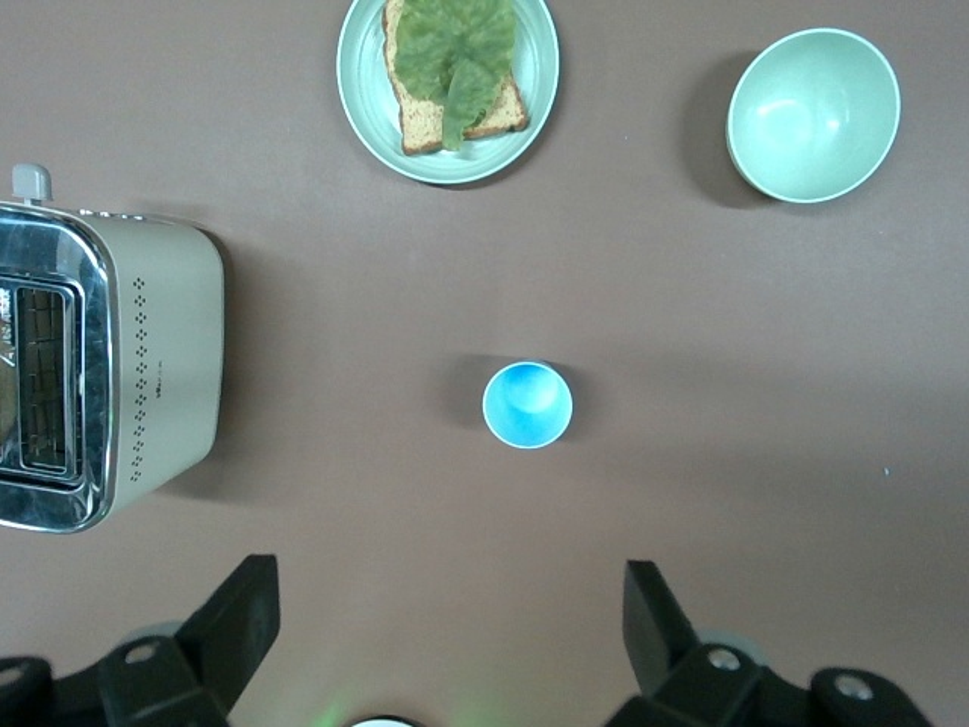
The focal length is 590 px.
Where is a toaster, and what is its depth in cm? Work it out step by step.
Pixel: (112, 299)
Opposite edges: (112, 214), (112, 512)
Apparent size = 512 - 214 = 298 px
Physical size ≈ 23.6 cm
Depth = focal length × physical size / apparent size = 590 × 23.6 / 298 = 46.7 cm
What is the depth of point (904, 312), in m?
0.55
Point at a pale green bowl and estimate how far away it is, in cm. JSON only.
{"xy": [815, 105], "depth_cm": 51.2}
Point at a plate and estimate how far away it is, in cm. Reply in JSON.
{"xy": [368, 97], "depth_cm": 54.1}
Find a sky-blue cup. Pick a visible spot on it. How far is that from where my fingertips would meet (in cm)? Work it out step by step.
Where the fingertips would meet: at (452, 592), depth ≈ 16.4 cm
Sky-blue cup: at (526, 402), depth ≈ 58.9 cm
Forward = object depth - fingertip depth = 58.9 - 16.4 = 42.5 cm
Right of the fingertips ≈ 4.7 cm
Down from the fingertips ≈ -3.0 cm
Distance = √(forward² + right² + down²) = √(42.5² + 4.7² + (-3.0)²) = 42.9 cm
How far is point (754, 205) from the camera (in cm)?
54.5
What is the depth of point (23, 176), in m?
0.46
